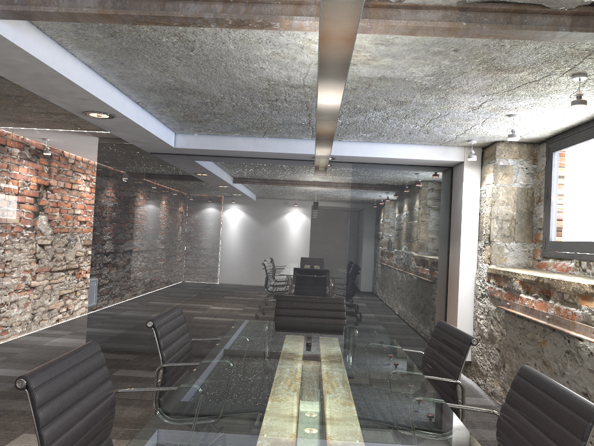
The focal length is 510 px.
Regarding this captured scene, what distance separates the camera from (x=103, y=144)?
17.2 feet

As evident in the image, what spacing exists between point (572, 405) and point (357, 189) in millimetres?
3804

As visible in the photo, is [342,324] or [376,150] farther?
[376,150]

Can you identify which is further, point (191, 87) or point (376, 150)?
point (376, 150)

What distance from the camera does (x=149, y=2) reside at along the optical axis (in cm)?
202

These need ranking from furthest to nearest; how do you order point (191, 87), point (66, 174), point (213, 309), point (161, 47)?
point (213, 309) > point (66, 174) > point (191, 87) > point (161, 47)

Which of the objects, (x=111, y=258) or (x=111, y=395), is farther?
(x=111, y=258)

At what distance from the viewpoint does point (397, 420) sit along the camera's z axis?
60.4 inches

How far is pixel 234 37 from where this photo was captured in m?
2.39

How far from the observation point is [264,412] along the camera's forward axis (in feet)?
5.09

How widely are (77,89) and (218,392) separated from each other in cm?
206

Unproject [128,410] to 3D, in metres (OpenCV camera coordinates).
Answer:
(-1.15, 1.28, 3.50)

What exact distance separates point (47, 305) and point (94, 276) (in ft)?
2.76

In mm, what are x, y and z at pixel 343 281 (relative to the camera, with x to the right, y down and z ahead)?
(461, 588, 5141)

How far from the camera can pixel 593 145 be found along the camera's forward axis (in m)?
3.56

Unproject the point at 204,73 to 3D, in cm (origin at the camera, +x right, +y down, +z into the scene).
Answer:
(-53, -86, 296)

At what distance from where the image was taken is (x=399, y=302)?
5089 millimetres

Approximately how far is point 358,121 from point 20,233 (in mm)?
2726

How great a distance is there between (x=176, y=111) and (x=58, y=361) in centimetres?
273

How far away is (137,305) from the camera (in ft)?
17.0

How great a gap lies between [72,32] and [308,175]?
9.89ft

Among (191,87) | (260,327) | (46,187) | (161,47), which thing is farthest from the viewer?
(46,187)

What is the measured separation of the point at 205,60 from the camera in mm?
2740
